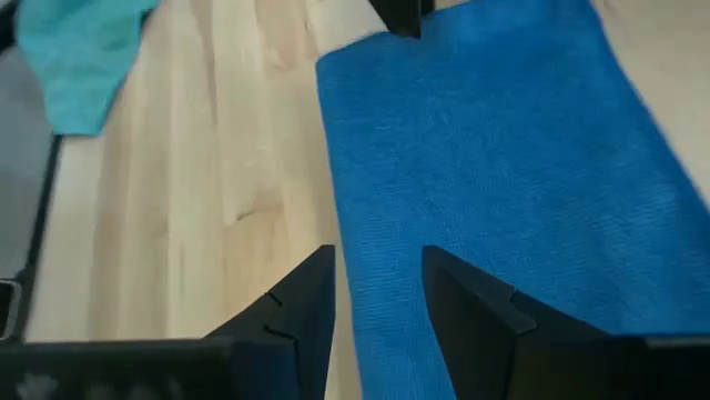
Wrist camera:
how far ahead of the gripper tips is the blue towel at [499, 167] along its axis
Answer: 6.2cm
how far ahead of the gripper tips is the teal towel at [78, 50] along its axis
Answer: 30.4cm
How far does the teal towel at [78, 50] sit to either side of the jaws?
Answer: Left 29.5cm
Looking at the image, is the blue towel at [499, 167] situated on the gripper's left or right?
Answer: Right
